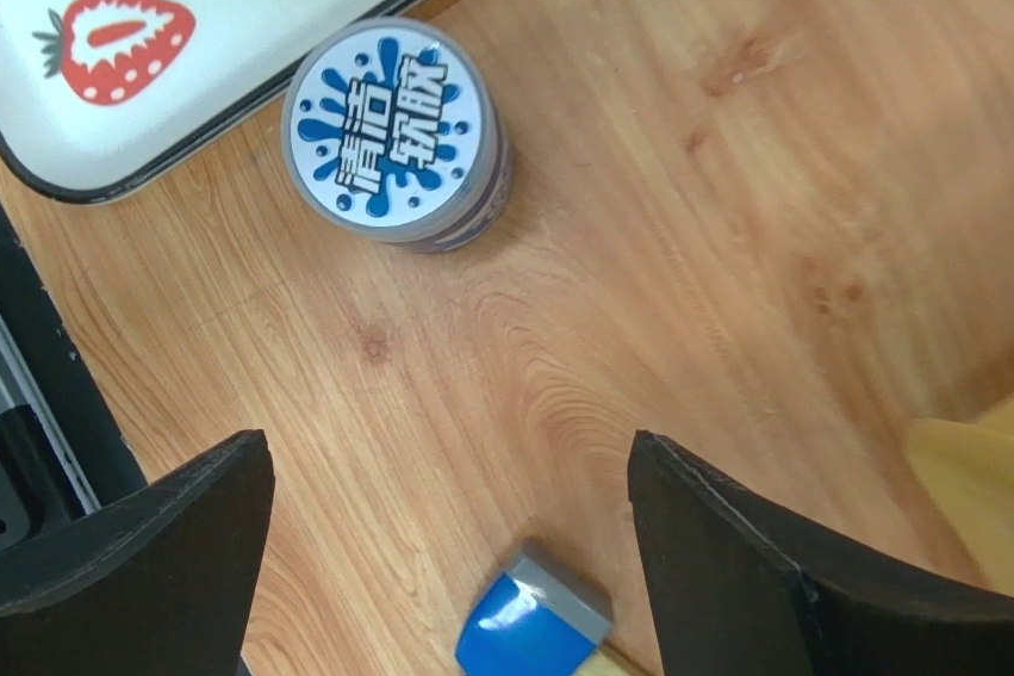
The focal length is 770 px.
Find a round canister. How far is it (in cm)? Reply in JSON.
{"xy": [394, 141], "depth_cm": 22.7}
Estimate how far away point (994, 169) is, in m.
0.26
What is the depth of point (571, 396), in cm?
29.3
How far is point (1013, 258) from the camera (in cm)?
26.5
